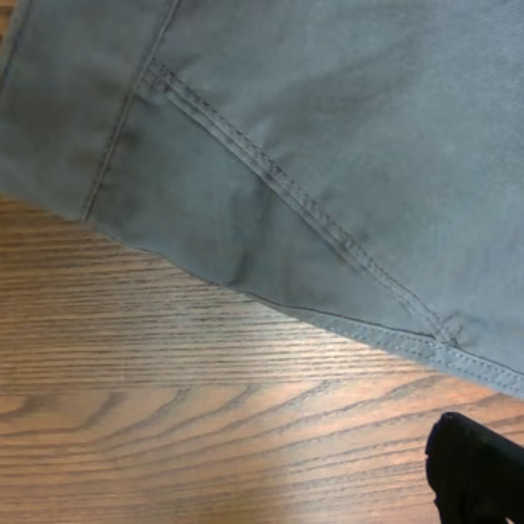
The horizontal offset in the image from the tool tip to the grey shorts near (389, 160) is 6 centimetres right.
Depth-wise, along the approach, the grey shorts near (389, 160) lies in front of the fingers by 9 centimetres.
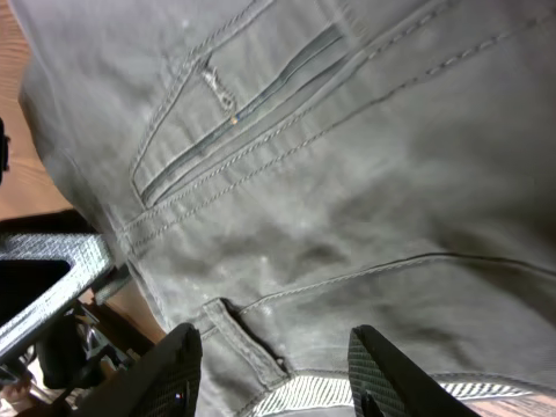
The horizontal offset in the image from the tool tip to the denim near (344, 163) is 2 centimetres right.
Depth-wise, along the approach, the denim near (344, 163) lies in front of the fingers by 5 centimetres.
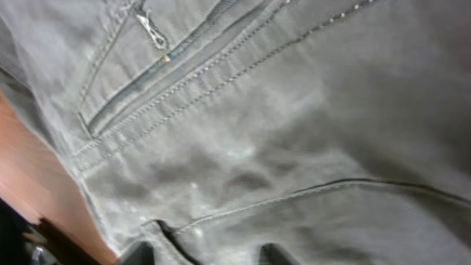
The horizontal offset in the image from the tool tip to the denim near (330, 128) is 4 centimetres right.
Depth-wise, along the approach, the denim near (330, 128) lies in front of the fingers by 4 centimetres.
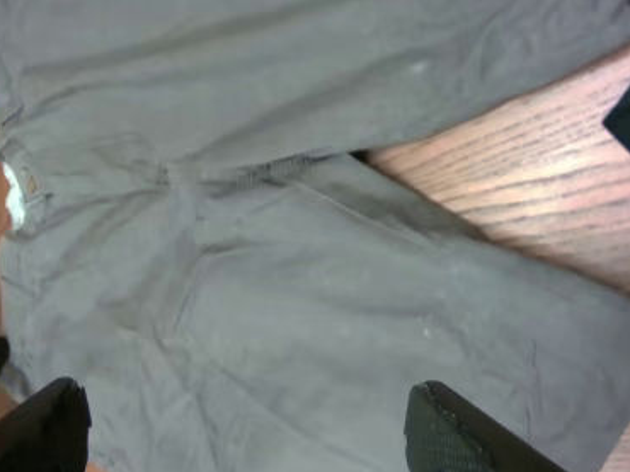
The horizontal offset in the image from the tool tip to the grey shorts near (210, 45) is 3 centimetres left.
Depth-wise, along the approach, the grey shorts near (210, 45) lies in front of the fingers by 34 centimetres.
